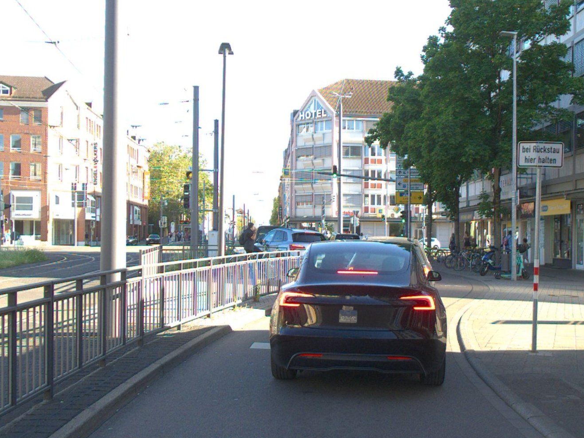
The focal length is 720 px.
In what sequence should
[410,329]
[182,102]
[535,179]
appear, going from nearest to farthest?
1. [410,329]
2. [182,102]
3. [535,179]

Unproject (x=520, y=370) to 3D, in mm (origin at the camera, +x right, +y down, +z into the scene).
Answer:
(2579, 1628, 7999)

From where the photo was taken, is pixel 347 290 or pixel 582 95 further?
pixel 582 95

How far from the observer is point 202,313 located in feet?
37.6

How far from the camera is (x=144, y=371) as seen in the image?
24.0 feet

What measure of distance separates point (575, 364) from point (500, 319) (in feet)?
15.2

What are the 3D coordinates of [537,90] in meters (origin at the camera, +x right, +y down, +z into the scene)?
(9.40, -4.69, 27.34)

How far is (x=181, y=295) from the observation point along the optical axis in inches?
402

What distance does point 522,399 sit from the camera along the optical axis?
263 inches

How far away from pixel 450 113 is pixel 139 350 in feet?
71.8

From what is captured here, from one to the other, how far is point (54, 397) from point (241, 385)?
6.32 ft

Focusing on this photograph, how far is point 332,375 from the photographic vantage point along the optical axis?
748cm

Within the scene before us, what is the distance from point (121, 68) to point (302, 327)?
15.6 feet

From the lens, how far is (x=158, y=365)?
25.1ft

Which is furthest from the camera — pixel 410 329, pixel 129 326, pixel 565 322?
pixel 565 322

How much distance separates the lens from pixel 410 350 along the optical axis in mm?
6727

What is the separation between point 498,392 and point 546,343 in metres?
3.39

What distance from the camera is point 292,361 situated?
698cm

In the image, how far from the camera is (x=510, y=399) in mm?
6849

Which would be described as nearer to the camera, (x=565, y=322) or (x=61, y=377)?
(x=61, y=377)

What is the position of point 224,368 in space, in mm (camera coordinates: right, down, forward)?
(-767, 1626, 8165)

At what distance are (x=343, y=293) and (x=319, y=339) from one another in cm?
48

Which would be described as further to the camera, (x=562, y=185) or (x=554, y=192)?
(x=562, y=185)
